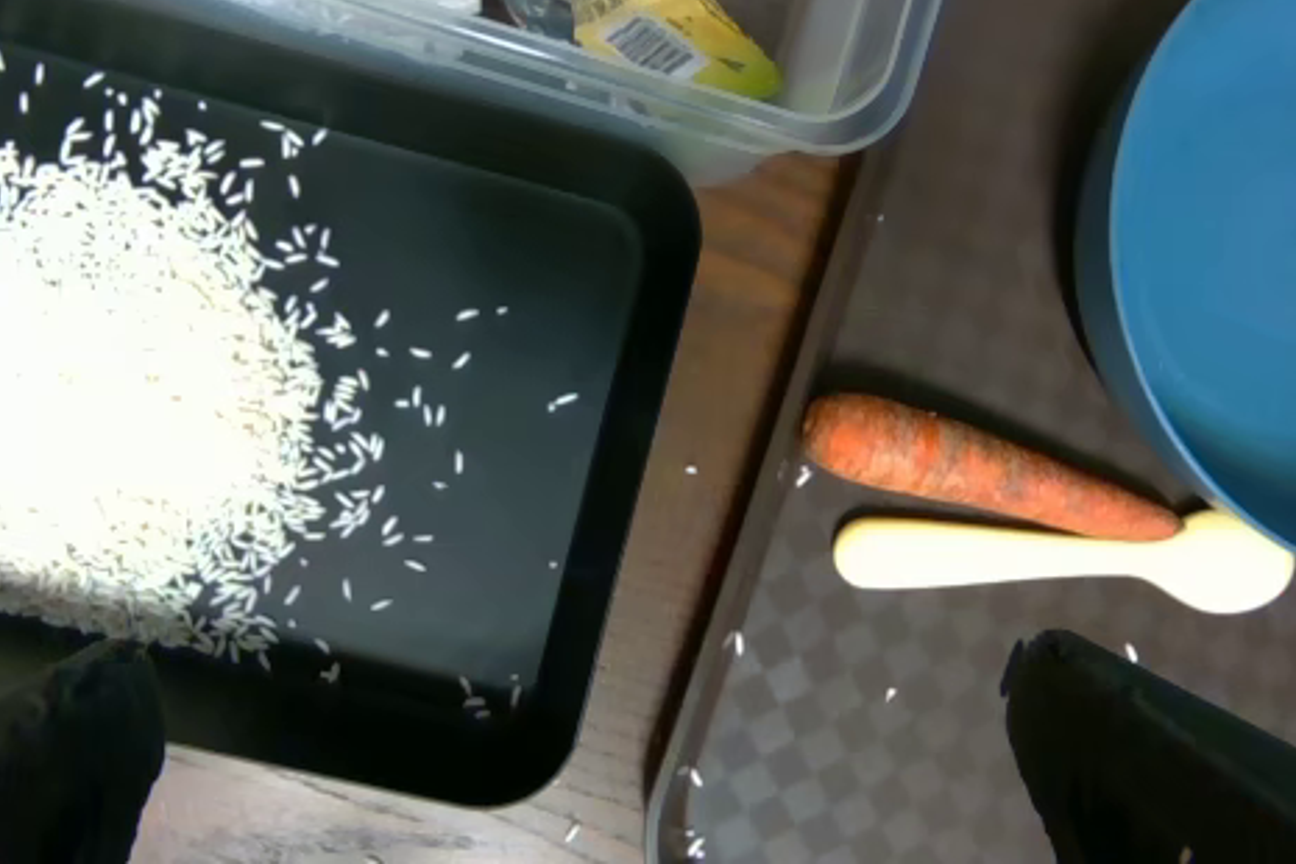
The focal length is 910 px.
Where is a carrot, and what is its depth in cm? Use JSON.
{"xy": [884, 444], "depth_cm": 26.9}
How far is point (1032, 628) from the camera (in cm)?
29.9
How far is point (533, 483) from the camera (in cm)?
28.4
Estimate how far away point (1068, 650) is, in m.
0.085
